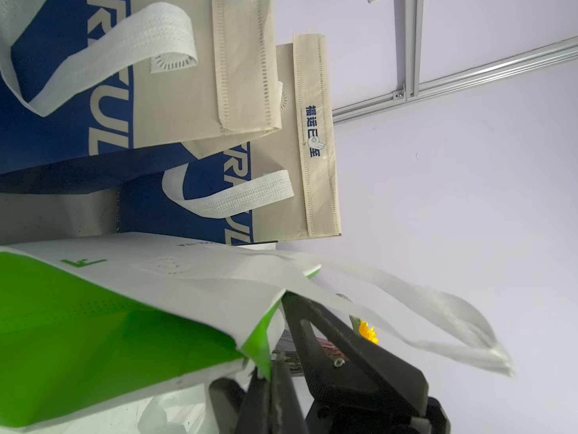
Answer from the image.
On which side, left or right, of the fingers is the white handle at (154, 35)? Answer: left
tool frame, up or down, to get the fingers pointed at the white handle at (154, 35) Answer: up
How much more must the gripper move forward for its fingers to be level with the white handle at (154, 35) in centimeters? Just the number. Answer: 10
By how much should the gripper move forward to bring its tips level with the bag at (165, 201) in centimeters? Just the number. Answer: 21
